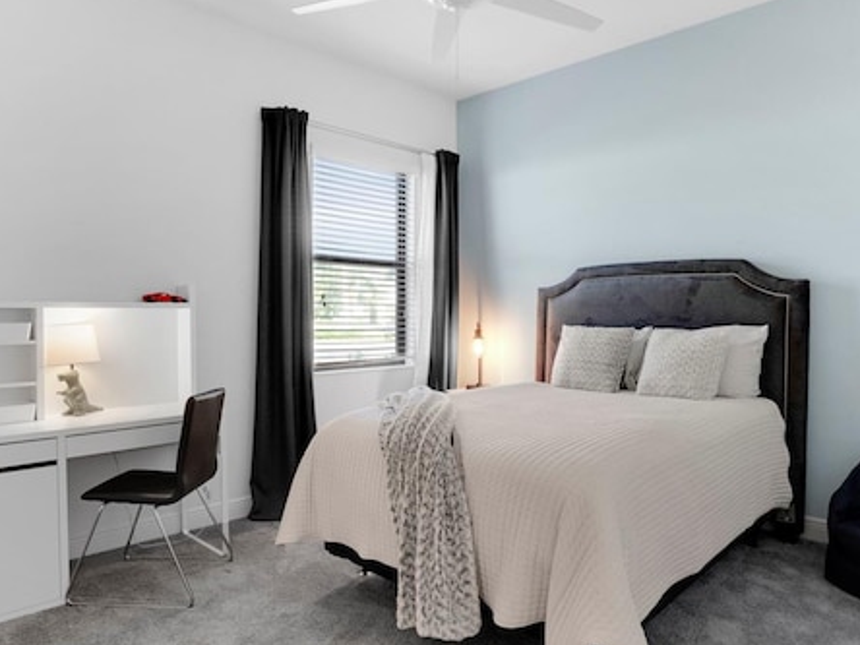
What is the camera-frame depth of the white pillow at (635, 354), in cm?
362.9
